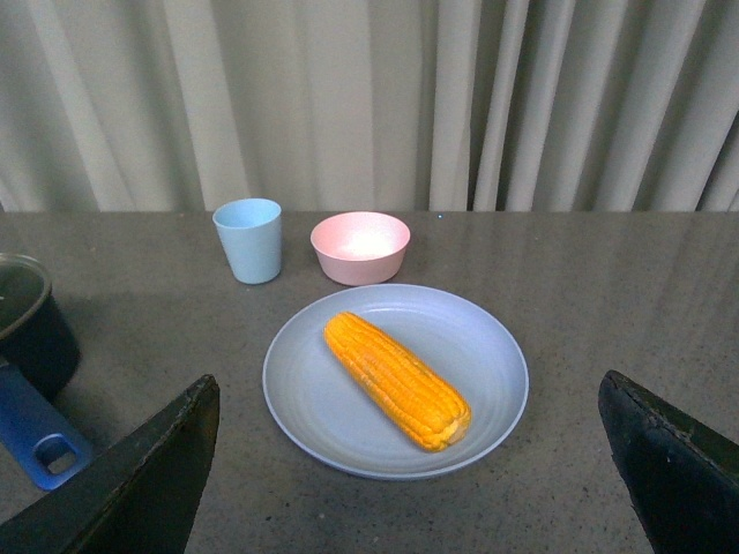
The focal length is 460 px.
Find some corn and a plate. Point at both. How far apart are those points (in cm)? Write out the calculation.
Corn: at (395, 380), depth: about 35.3 cm
Plate: at (485, 346), depth: about 42.6 cm
Offset across the image: about 8.9 cm
Depth offset = 42.6 - 35.3 = 7.3 cm
Straight-line distance = sqrt(offset across the image^2 + depth offset^2) = sqrt(8.9^2 + 7.3^2) = 11.5 cm
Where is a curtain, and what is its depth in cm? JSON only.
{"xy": [371, 103], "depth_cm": 59.9}
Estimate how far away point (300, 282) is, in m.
0.55
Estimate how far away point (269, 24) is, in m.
0.58
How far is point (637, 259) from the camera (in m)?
0.59
